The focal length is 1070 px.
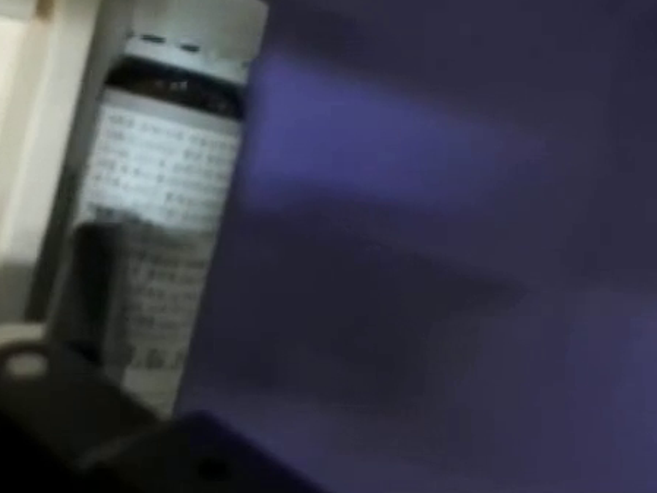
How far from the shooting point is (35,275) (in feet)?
0.553

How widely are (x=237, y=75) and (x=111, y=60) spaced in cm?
2.1

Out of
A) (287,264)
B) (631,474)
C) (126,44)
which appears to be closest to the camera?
(126,44)

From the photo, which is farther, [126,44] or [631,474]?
[631,474]

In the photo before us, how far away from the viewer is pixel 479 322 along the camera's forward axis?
0.214 meters

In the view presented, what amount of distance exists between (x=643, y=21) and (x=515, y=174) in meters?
0.040

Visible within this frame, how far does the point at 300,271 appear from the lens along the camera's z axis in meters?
0.198

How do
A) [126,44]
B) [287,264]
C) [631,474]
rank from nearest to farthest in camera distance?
[126,44]
[287,264]
[631,474]

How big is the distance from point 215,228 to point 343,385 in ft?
0.158

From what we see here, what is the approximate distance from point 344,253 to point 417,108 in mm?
30

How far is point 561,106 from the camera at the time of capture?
0.695 feet

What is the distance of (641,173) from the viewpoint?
0.221 metres

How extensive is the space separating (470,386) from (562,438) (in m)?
0.024

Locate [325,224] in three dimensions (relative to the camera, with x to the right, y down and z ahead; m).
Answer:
(-0.001, -0.004, 0.198)

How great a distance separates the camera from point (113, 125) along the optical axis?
0.531ft

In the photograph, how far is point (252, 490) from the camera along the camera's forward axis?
91mm

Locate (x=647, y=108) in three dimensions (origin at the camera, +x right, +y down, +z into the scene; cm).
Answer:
(6.3, -2.8, 21.9)

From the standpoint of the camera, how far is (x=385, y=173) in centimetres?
20.0

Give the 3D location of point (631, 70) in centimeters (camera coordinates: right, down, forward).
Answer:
(5.9, -3.5, 21.6)

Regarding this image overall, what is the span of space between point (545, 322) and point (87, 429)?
133 millimetres

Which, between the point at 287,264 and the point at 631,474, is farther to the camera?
the point at 631,474

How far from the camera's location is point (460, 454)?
21.7 cm
